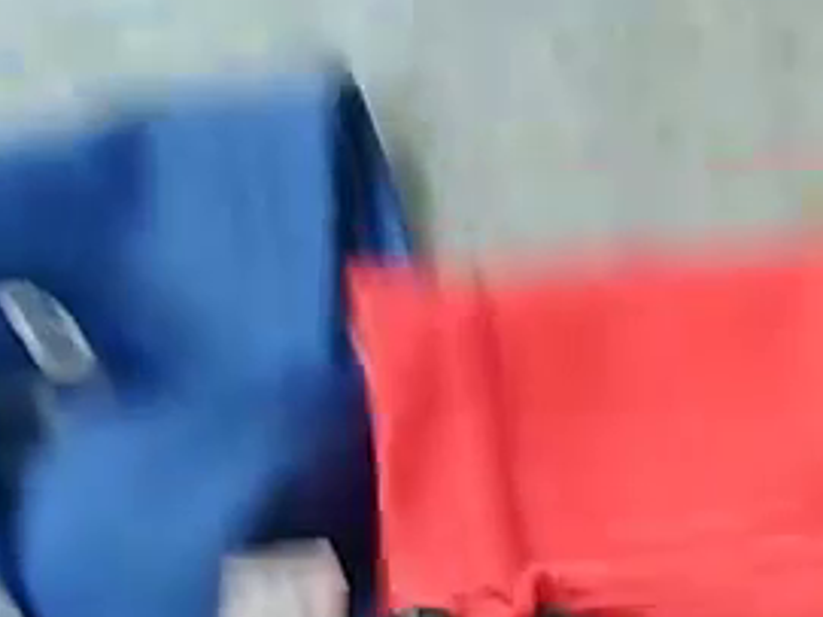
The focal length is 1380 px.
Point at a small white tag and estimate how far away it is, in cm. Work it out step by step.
Position in the image: (286, 594)
Endpoints: (220, 607), (347, 607)
Apparent size = 347 - 220 = 127 px
Physical size ≈ 1.7 cm
Distance from the camera = focal length * physical size / apparent size = 1380 * 1.7 / 127 = 18.5 cm
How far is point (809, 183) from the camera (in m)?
0.232
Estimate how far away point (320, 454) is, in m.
0.190
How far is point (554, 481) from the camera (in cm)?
19.3
